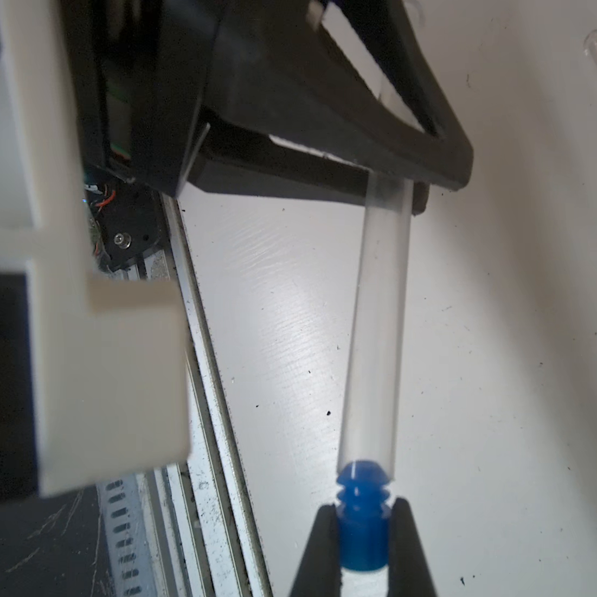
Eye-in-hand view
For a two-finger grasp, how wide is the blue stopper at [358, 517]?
Approximately 0.5 inches
